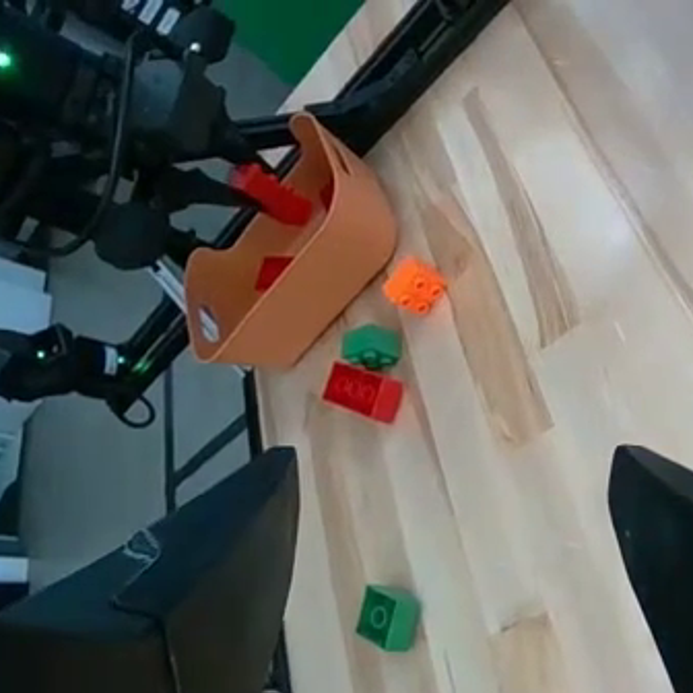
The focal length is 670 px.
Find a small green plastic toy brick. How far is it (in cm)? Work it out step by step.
Position in the image: (390, 609)
Edge pixels: (382, 647), (397, 587)
Size in pixels = √((397 - 382)² + (647 - 587)²) = 62 px
Real size ≈ 3.6 cm
Distance = focal length × real size / size in pixels = 670 × 3.6 / 62 = 38.9 cm
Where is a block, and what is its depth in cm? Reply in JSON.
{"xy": [361, 390], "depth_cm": 48.8}
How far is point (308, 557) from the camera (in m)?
0.52
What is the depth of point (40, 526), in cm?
347.0
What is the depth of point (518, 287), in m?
0.44
